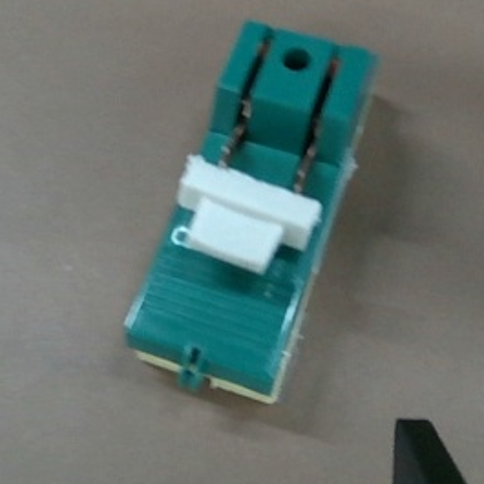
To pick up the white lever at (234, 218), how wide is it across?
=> 2.4 centimetres.
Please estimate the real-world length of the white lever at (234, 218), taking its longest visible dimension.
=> 3.7 centimetres.
